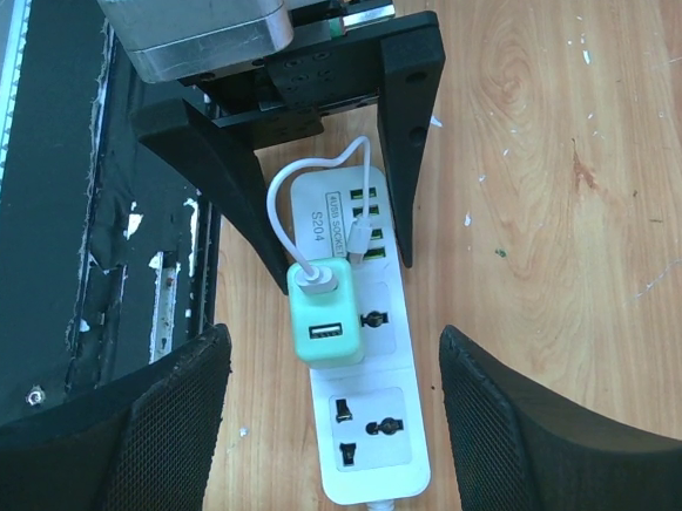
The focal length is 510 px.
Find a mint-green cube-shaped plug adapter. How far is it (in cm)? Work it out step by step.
Location: (322, 311)
Edge pixels: (291, 318), (356, 309)
Span in the image = √((356 − 291)² + (318 − 309)²) = 66 px
Physical span ≈ 2.5 cm
Distance from the camera = focal length × physical span / span in the image = 510 × 2.5 / 66 = 19.3 cm
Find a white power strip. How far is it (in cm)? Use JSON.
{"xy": [366, 395], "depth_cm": 23.1}
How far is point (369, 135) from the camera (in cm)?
28.9
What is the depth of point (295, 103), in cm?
20.4
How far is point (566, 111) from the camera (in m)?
0.289
